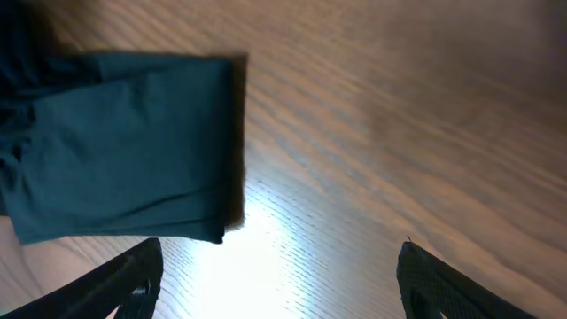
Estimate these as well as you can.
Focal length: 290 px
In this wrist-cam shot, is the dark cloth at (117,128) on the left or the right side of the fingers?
left
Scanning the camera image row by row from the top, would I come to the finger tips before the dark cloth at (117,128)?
no
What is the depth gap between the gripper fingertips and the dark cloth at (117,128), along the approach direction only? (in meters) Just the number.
0.142
